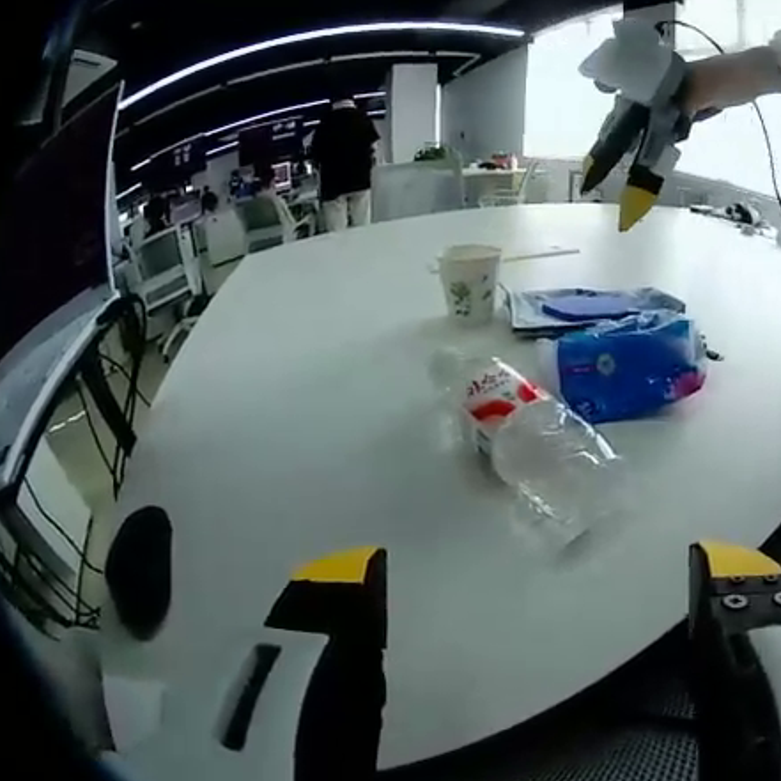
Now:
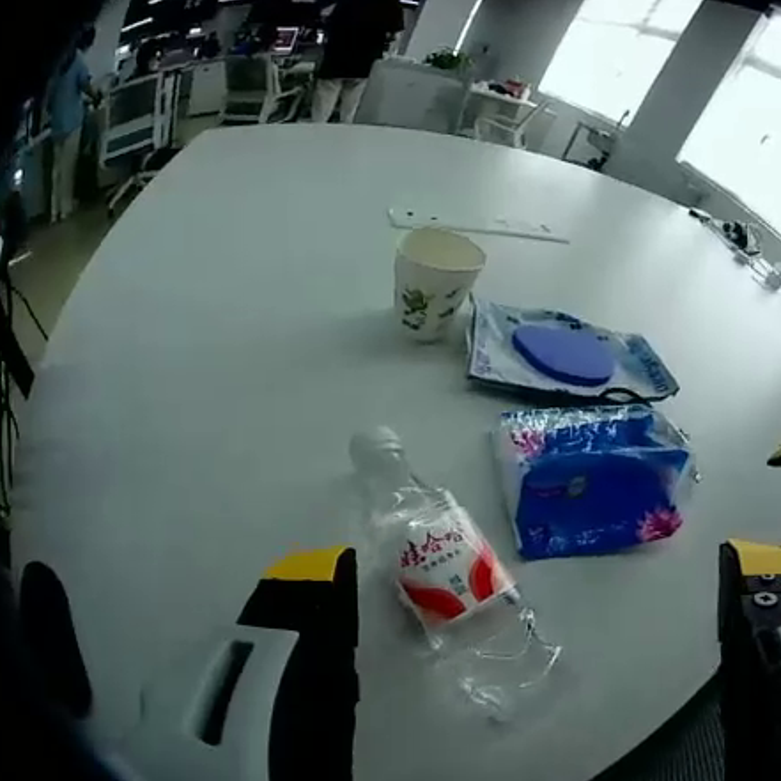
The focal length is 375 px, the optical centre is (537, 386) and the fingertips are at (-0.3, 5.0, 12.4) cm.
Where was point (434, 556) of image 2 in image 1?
[491, 385]
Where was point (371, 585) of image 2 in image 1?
[451, 457]
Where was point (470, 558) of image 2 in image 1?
[517, 383]
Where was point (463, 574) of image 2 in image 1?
[512, 390]
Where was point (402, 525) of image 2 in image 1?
[467, 374]
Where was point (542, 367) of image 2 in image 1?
[570, 316]
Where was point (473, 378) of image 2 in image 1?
[517, 330]
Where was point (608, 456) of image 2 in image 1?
[623, 336]
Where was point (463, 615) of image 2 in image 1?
[516, 413]
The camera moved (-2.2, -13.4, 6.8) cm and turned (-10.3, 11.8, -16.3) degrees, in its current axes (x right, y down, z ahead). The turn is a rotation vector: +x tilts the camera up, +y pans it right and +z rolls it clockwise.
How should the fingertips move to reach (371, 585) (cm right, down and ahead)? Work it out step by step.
In image 1: (451, 457)
Lens distortion: too large to triangulate
Depth ~ 17.5 cm
Right of the camera ~ -9.4 cm
Down from the camera ~ 11.2 cm
Offset = (right, down, depth) - fingertips = (-9.4, 11.2, 17.5) - (-0.3, 5.0, 12.4) = (-9.1, 6.2, 5.1) cm
Would the fingertips close on that exact spot? no
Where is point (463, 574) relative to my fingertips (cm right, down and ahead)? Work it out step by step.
In image 1: (512, 390)
Lens distortion: too large to triangulate
Depth ~ 15.2 cm
Right of the camera ~ -3.4 cm
Down from the camera ~ 8.5 cm
Offset = (right, down, depth) - fingertips = (-3.4, 8.5, 15.2) - (-0.3, 5.0, 12.4) = (-3.1, 3.5, 2.8) cm
Would the fingertips close on that exact spot? no
